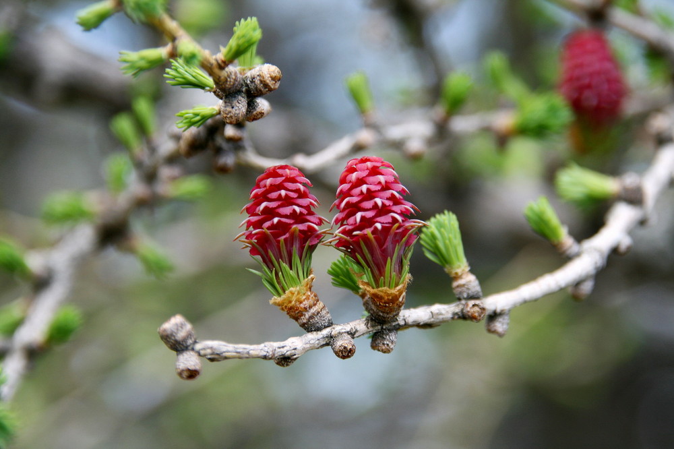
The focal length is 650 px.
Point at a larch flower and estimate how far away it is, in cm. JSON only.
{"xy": [286, 242], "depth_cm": 7.7}
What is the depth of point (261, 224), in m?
0.076
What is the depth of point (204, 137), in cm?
8.9
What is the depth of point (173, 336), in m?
0.071
